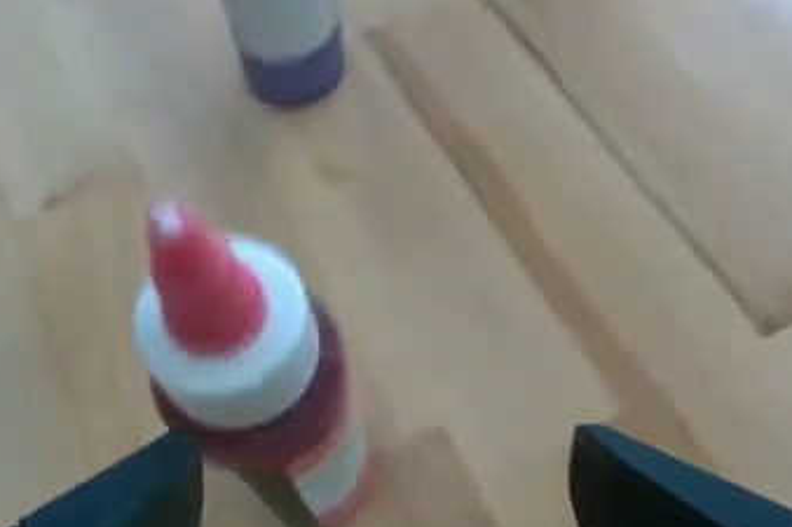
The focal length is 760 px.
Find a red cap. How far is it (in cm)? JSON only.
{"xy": [209, 291], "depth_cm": 10.1}
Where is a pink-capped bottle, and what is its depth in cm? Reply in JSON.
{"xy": [235, 333], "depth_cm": 10.9}
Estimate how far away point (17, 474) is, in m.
0.21
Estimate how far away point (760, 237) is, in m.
0.21
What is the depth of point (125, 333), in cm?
22.4
